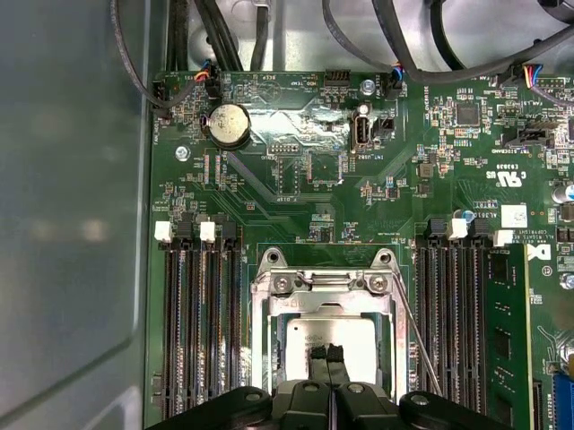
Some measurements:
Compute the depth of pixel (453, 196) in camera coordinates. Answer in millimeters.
179 millimetres.
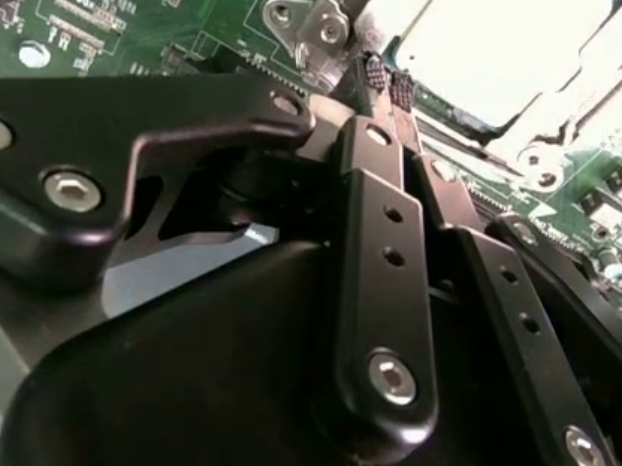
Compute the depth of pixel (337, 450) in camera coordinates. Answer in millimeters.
67 millimetres.
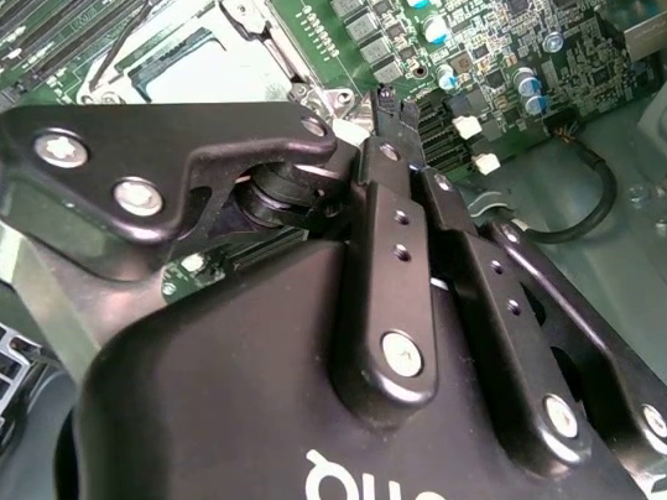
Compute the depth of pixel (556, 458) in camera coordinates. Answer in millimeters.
71 millimetres.
